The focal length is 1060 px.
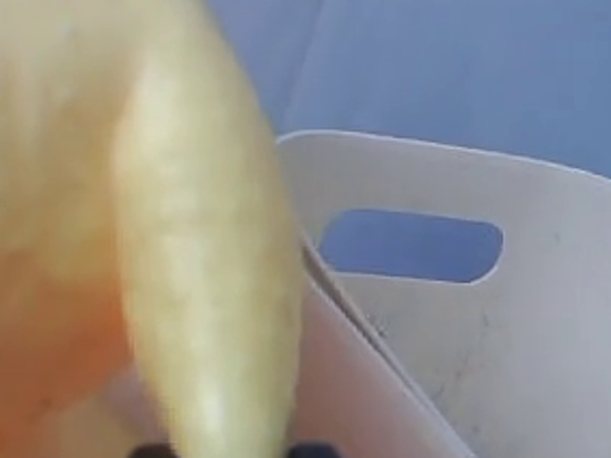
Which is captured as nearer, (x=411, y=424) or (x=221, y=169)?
(x=221, y=169)

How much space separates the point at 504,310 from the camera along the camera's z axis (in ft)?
1.342

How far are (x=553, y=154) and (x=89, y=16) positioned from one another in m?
0.505

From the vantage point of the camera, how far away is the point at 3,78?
0.370 ft

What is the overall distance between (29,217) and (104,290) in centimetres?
1.3

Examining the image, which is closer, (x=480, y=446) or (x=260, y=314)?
(x=260, y=314)

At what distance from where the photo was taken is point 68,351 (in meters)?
0.126

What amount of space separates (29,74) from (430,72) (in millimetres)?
450

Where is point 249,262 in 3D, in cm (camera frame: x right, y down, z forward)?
(-0.6, 0.4, 11.5)

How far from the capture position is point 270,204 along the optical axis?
12.0 centimetres

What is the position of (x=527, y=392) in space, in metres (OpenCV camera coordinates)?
(0.085, 0.063, 0.419)

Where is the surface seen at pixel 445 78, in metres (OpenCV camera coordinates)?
(0.072, -0.077, 0.554)

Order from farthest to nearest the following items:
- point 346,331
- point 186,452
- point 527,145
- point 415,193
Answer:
point 527,145
point 415,193
point 346,331
point 186,452

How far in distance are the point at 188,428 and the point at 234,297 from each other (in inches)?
0.57

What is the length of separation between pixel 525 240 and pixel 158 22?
29.7 cm

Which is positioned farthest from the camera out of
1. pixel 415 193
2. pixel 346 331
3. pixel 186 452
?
pixel 415 193

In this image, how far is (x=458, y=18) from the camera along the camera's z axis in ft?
1.769

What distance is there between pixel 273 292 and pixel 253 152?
1.7 cm

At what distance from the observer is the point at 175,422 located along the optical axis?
4.33 inches

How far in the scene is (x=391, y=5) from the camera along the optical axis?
0.526 meters

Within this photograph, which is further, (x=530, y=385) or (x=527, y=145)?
(x=527, y=145)

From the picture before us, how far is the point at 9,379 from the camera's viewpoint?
125mm

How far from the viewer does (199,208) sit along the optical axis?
0.377 feet
